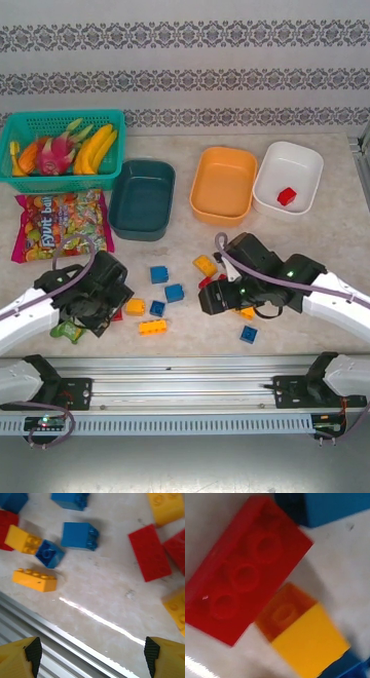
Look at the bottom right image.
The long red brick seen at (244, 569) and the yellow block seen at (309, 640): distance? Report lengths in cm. Approx. 4.9 centimeters.
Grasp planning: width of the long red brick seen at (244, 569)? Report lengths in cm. Approx. 3.5 centimeters.
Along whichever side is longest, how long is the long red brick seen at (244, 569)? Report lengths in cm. Approx. 6.3 centimeters.
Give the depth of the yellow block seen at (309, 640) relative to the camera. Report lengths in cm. Approx. 13.9 centimeters.
